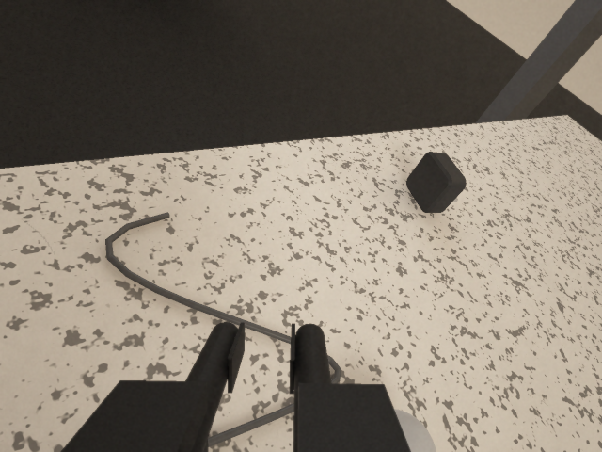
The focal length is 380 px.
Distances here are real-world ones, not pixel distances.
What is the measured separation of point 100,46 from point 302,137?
84.9 cm

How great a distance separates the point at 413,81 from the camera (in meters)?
2.41

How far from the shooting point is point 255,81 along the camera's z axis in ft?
5.60

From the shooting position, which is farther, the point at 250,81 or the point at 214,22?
the point at 214,22

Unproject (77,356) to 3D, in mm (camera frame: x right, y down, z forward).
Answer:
(-107, 62, 181)

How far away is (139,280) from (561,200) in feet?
1.68

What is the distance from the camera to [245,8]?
220.1cm

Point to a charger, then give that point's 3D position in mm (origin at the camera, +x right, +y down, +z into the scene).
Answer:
[435, 182], at (122, -40, 343)

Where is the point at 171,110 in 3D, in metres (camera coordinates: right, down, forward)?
(-0.465, -0.414, 1.364)

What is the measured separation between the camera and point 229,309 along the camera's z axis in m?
0.23

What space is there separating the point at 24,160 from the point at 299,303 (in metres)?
1.08

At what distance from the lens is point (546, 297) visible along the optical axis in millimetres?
344

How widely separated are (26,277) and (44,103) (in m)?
1.24

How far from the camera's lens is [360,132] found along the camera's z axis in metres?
1.75

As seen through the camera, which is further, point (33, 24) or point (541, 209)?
point (33, 24)

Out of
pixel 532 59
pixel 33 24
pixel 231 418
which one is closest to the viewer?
pixel 231 418

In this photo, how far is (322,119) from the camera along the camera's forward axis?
67.03 inches

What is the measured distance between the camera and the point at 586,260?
41.2cm
